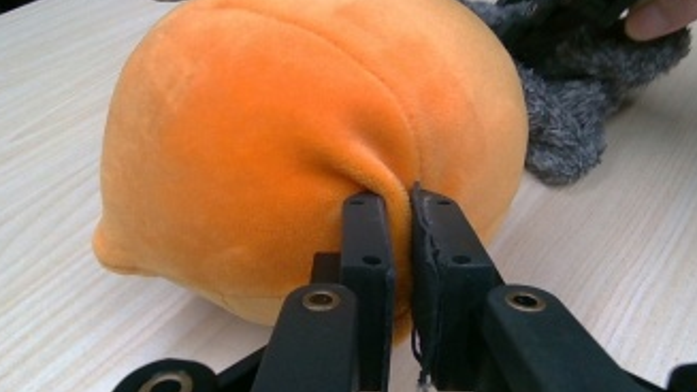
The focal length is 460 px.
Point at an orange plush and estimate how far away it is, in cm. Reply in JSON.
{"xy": [320, 86], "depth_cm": 10.7}
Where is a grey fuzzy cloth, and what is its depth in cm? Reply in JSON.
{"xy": [587, 67], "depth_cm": 19.8}
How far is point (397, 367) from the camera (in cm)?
15.8
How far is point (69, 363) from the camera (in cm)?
16.6
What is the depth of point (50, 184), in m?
0.229
